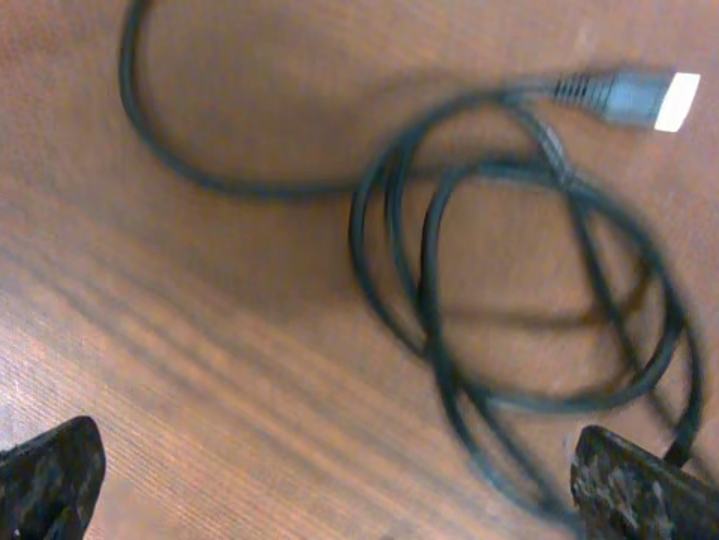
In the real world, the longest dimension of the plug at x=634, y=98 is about 0.060 m.
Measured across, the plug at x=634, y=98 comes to 0.024 m.
